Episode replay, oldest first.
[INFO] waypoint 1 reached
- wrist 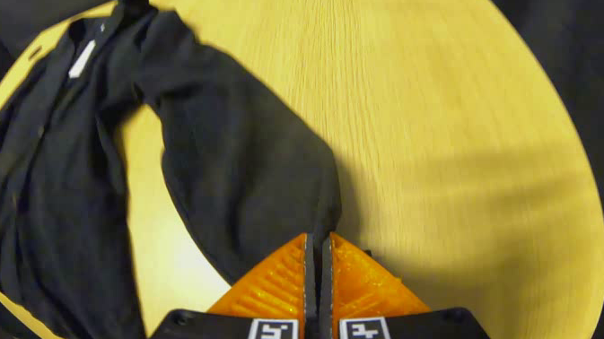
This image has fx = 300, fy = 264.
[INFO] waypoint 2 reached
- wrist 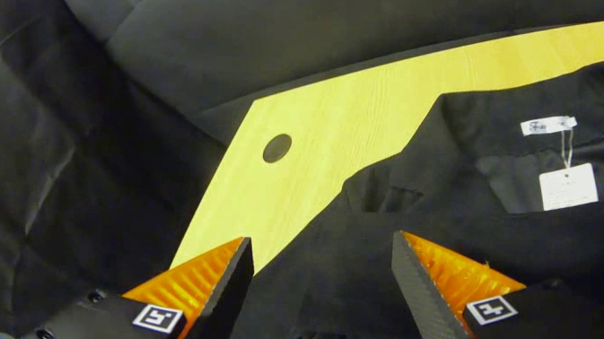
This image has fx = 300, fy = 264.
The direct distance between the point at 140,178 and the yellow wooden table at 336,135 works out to 0.60 m.
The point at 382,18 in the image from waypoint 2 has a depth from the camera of 0.43 m.
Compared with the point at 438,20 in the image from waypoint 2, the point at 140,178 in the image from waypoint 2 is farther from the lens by 0.33 m.
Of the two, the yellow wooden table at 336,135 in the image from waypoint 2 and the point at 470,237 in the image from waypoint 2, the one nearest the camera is the point at 470,237 in the image from waypoint 2.
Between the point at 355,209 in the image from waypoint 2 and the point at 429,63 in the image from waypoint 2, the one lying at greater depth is the point at 429,63 in the image from waypoint 2.
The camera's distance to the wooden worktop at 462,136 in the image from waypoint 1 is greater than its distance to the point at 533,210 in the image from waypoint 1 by 0.04 m.
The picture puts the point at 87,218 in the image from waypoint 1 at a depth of 0.22 m.
